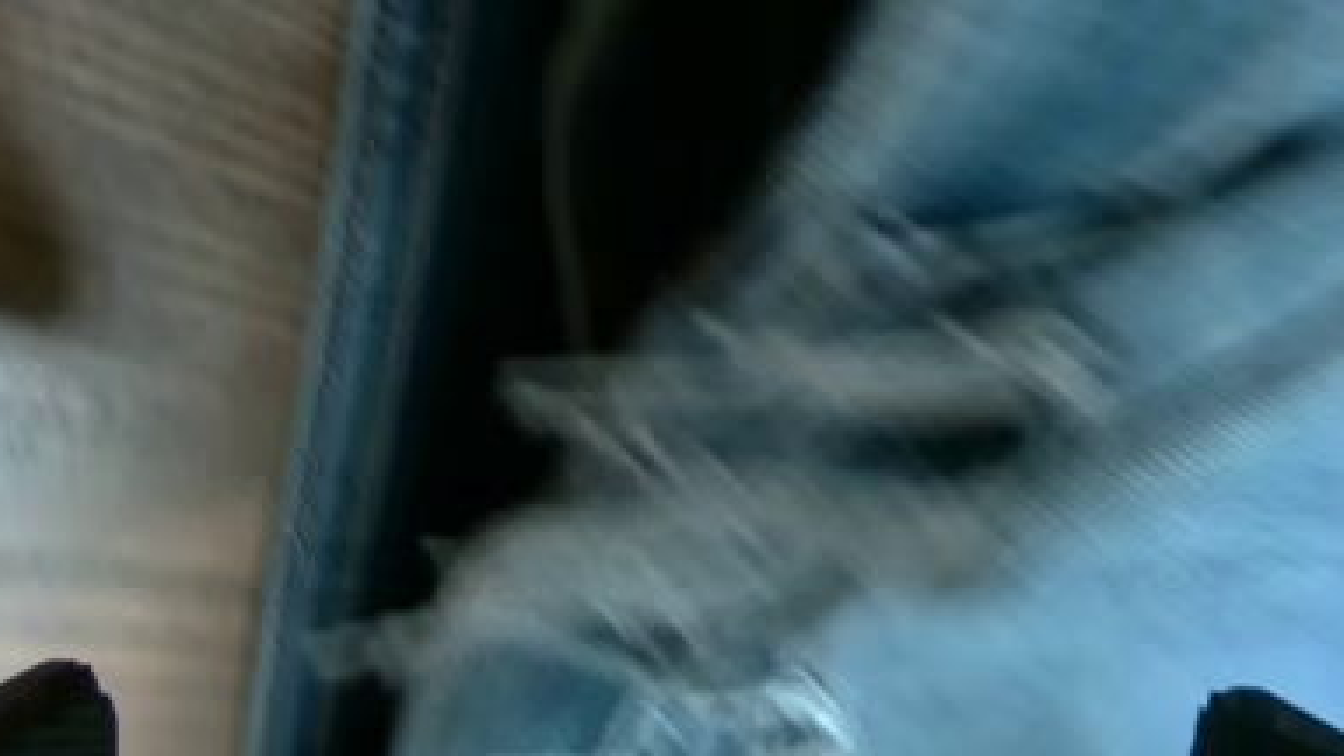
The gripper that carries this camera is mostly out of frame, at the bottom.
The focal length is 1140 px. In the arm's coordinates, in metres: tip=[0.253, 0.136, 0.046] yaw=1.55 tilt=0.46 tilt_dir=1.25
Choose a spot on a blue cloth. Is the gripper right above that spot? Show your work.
Blue cloth: pixel (1202, 369)
Where the gripper would land: (457, 375)
Offset right in the image ~ 0.131 m
Offset up in the image ~ -0.035 m
Image right, in the arm's axes = (cos(yaw), sin(yaw)) = (cos(1.55), sin(1.55)) = (0.021, 1.000)
Image up, in the arm's axes = (-sin(yaw), cos(yaw)) = (-1.000, 0.021)
Move = offset right * image right + offset up * image up = 0.131 * (0.021, 1.000) + (-0.035) * (-1.000, 0.021) = (0.038, 0.130) m
Goal = tip + move = (0.253, 0.136) + (0.038, 0.130) = (0.291, 0.266) m
Length of the move = sqrt(0.038**2 + 0.130**2) = 0.135 m
Lined up (within 0.02 m)? 0.135 >= 0.02, so no
